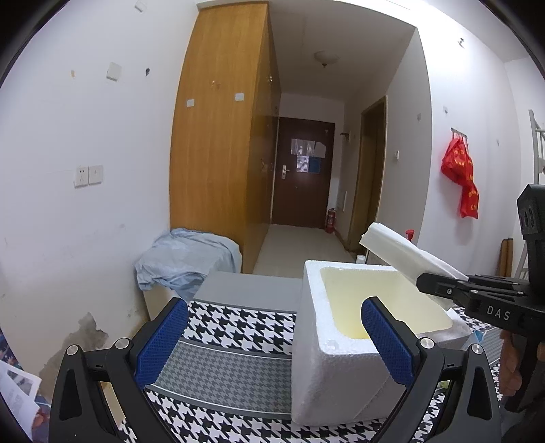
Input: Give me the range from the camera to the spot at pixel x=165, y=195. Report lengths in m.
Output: 1.34 meters
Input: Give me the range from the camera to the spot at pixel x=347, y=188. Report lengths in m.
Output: 3.12 meters
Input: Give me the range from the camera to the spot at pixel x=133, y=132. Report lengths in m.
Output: 0.86 meters
